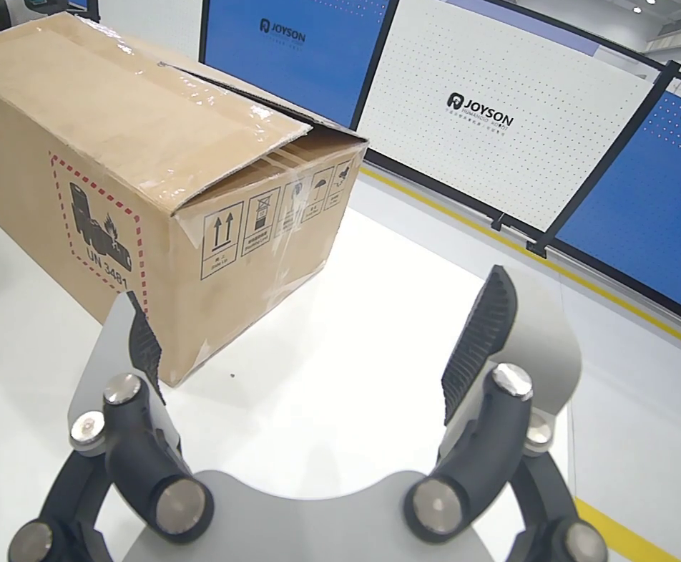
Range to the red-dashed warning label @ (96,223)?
21.0 centimeters.

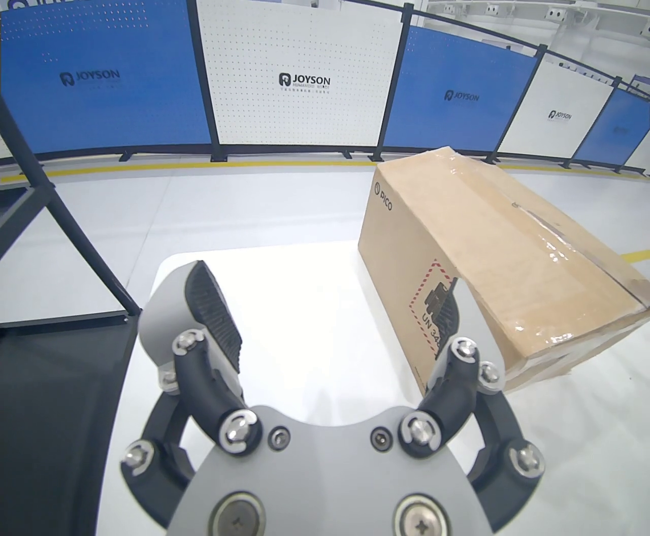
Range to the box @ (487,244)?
23.9 centimeters.

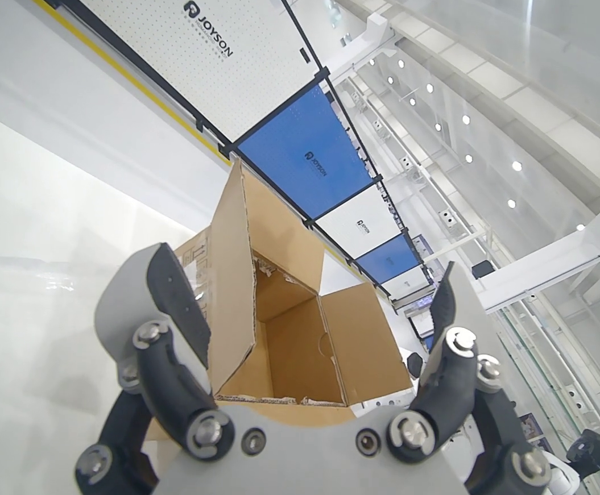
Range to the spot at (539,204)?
530.0 centimeters.

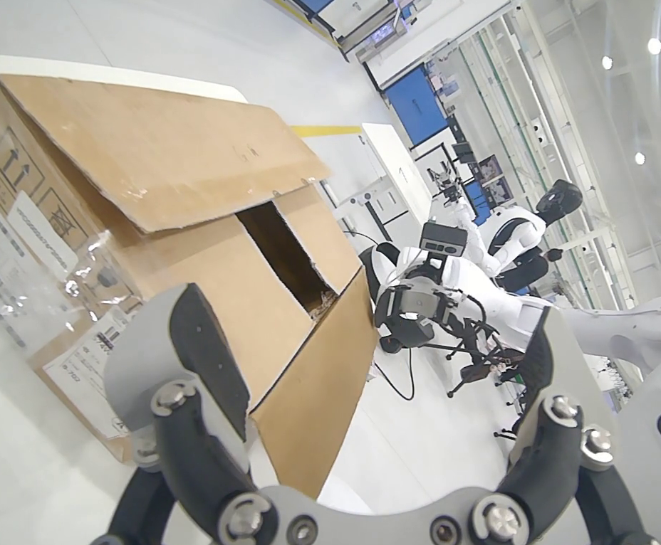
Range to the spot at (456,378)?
333.3 centimeters.

